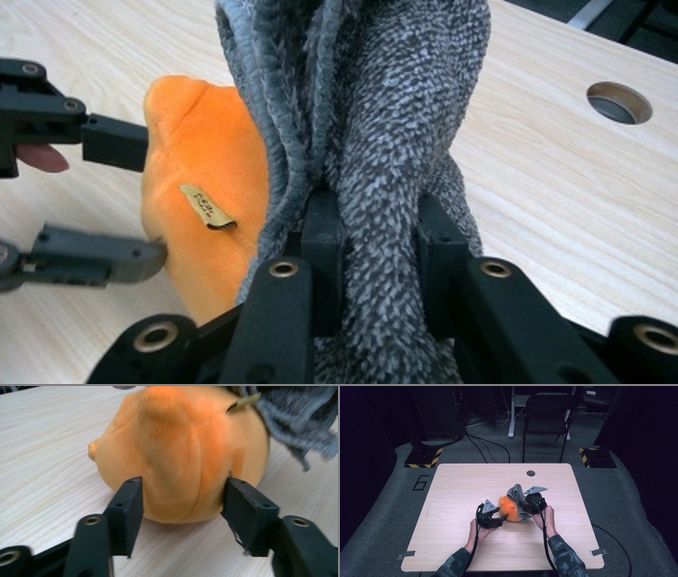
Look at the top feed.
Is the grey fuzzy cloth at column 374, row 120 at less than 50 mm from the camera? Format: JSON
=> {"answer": false}
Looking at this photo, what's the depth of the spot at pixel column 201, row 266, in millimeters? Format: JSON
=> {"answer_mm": 112}
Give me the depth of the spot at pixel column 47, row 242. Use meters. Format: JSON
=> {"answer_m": 0.111}
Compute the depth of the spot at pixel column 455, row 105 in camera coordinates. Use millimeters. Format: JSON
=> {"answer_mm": 90}
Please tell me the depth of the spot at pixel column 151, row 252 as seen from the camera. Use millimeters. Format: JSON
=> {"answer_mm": 129}
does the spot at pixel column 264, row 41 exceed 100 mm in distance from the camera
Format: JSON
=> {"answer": false}
